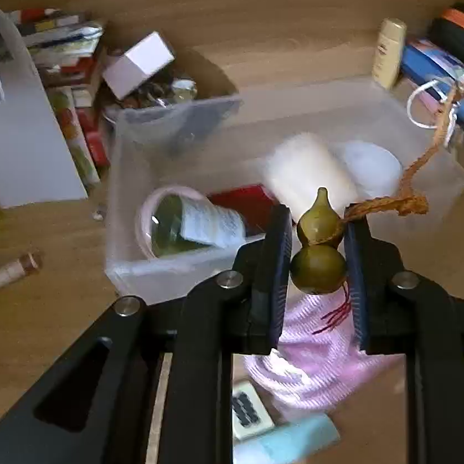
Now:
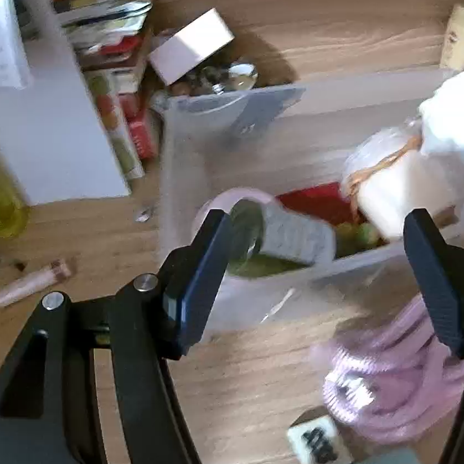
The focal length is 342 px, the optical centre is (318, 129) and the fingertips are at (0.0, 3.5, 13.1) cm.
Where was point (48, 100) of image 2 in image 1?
[16, 114]
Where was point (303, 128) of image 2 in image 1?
[240, 136]
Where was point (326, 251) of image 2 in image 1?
[237, 236]
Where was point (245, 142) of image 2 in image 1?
[187, 149]
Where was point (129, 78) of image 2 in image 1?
[85, 94]
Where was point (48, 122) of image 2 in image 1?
[17, 132]
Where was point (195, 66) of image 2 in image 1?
[142, 82]
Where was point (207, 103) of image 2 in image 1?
[153, 114]
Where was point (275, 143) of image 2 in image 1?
[214, 149]
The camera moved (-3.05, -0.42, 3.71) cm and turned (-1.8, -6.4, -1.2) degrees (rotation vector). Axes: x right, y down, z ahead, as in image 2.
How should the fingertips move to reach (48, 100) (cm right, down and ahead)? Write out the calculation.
Same point in image 1: (16, 114)
Lens distortion: too large to triangulate
Depth ~ 18.9 cm
Right of the camera ~ -19.5 cm
Down from the camera ~ -2.1 cm
Offset = (right, down, depth) - fingertips = (-19.5, -2.1, 18.9) - (0.0, 3.5, 13.1) = (-19.5, -5.6, 5.8) cm
Between the fingers? no
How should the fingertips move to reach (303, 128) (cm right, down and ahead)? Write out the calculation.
Same point in image 1: (240, 136)
Lens distortion: too large to triangulate
Depth ~ 29.4 cm
Right of the camera = (x - centre x) * depth / focal length = (303 - 318) * 29.4 / 342 = -1.3 cm
Down from the camera = (y - centre y) * depth / focal length = (128 - 129) * 29.4 / 342 = -0.1 cm
Offset = (right, down, depth) - fingertips = (-1.3, -0.1, 29.4) - (0.0, 3.5, 13.1) = (-1.3, -3.6, 16.3) cm
Between the fingers? no
